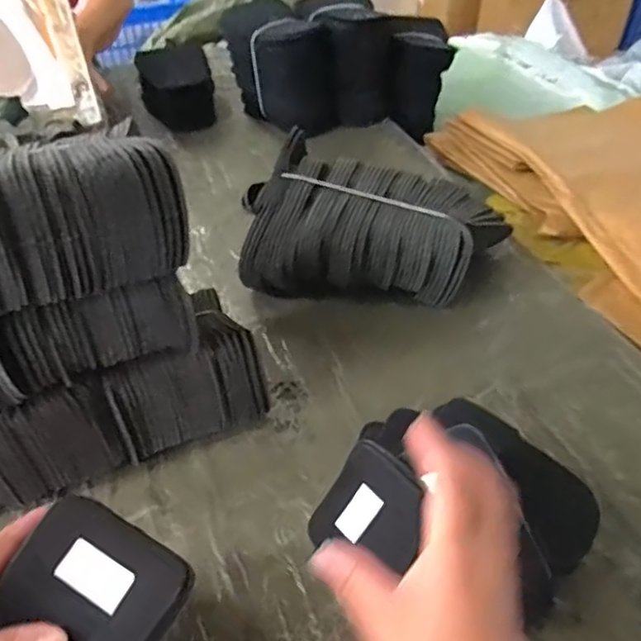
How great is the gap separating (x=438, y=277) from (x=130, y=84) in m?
0.747

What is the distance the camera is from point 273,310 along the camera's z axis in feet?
2.137

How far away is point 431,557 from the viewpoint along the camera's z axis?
29.6 centimetres

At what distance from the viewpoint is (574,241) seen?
724mm

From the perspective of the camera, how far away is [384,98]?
3.060ft

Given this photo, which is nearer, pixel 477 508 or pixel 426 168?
pixel 477 508

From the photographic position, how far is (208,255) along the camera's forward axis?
0.735 metres

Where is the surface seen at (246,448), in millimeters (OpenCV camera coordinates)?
(-65, 113, 530)

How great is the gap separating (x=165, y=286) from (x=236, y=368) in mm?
105

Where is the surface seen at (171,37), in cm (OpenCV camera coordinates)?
(-33.1, -62.8, 133.3)

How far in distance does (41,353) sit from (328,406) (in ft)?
0.831

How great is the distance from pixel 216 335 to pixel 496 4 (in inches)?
97.82

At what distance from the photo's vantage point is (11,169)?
1.173 ft

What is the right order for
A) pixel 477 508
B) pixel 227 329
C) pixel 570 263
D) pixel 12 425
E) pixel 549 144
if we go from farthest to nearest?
pixel 549 144 > pixel 570 263 > pixel 227 329 > pixel 12 425 > pixel 477 508

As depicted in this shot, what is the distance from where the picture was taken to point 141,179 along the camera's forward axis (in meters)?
0.385

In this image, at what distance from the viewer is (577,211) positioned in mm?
701

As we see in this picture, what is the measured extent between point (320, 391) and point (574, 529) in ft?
0.820

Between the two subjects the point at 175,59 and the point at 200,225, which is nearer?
the point at 200,225

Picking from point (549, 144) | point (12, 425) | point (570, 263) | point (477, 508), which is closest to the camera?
point (477, 508)

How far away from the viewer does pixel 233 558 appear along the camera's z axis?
1.504ft

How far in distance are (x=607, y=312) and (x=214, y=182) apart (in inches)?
21.00

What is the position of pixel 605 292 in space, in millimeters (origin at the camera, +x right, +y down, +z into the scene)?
(312, -31, 657)

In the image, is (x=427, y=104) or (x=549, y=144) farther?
(x=427, y=104)
